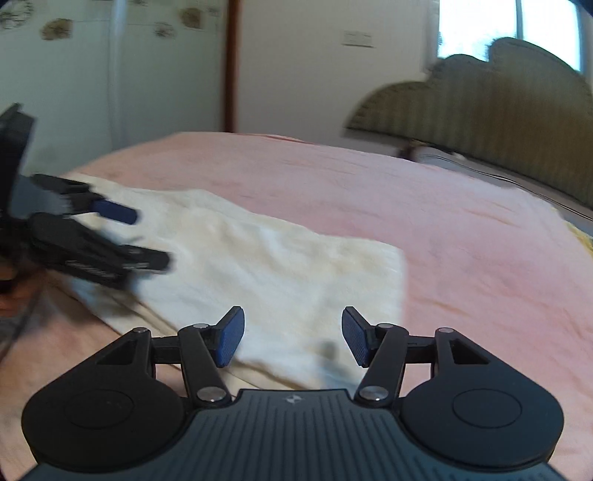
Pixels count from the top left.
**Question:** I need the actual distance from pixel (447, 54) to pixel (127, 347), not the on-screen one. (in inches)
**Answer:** about 67.6 inches

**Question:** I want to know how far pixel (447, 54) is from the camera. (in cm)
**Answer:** about 106.0 centimeters

